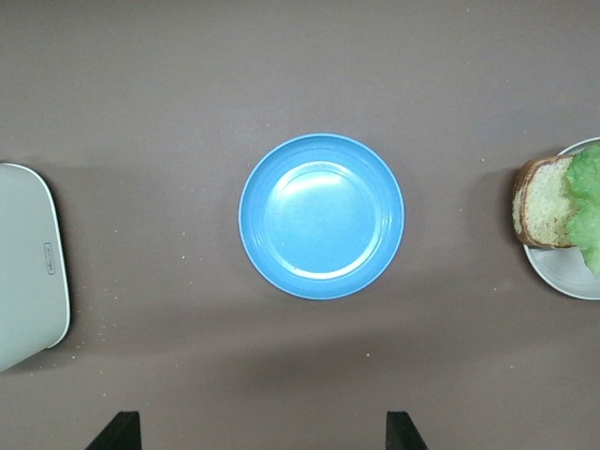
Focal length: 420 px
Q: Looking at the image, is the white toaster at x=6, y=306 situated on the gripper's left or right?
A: left
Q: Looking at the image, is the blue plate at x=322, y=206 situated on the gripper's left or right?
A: right
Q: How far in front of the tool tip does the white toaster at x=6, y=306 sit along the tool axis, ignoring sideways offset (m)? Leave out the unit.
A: 0.245
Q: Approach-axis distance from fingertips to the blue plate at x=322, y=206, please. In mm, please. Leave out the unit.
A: 358
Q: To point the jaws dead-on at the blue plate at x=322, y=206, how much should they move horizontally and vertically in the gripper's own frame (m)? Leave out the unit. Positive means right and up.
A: 0.048, 0.100
